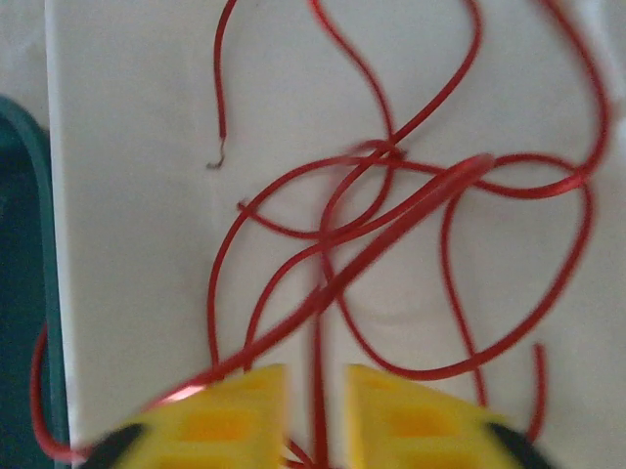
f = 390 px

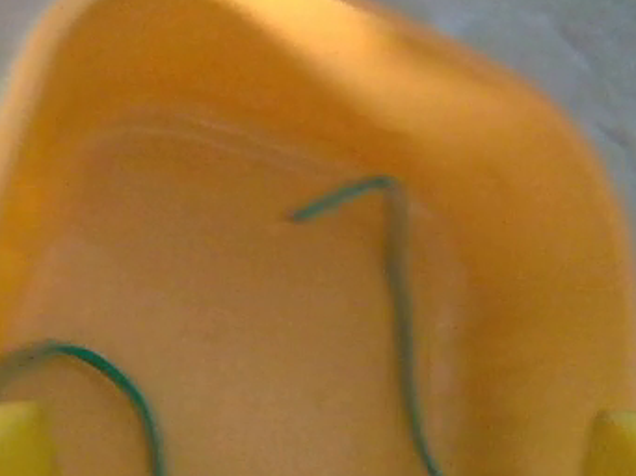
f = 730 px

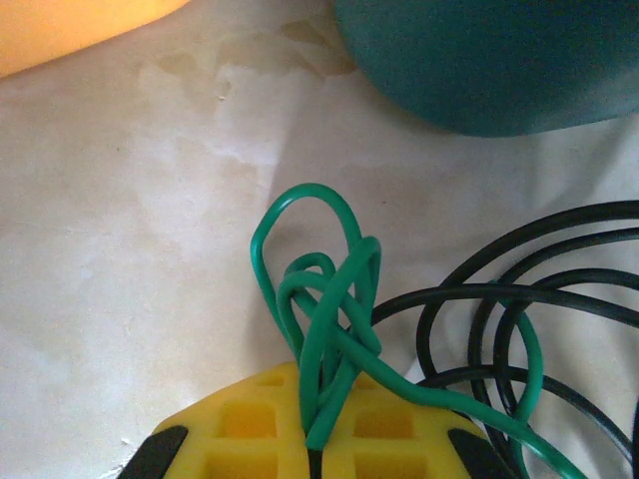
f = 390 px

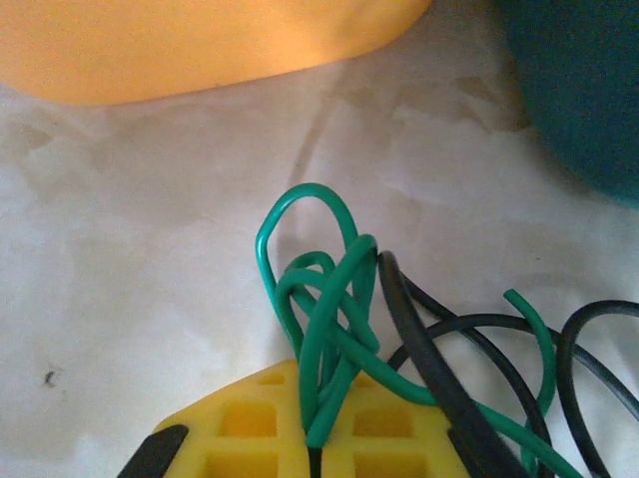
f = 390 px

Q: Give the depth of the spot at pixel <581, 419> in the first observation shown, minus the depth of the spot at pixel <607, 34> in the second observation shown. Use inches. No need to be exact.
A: -8 in
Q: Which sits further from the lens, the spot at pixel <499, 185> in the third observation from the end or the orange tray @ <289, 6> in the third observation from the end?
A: the spot at pixel <499, 185> in the third observation from the end
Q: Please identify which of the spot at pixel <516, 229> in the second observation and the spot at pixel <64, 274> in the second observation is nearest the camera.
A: the spot at pixel <64, 274> in the second observation
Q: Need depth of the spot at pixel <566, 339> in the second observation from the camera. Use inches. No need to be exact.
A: 8 in
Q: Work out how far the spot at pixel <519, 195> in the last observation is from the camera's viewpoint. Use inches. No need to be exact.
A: 4 in
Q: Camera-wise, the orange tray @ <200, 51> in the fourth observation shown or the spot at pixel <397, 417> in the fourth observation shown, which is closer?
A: the spot at pixel <397, 417> in the fourth observation shown
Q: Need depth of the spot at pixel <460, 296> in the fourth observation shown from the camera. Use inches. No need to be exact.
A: 4 in
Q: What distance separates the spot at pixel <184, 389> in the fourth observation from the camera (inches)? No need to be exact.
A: 4 in
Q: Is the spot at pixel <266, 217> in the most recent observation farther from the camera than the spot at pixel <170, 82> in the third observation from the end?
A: no
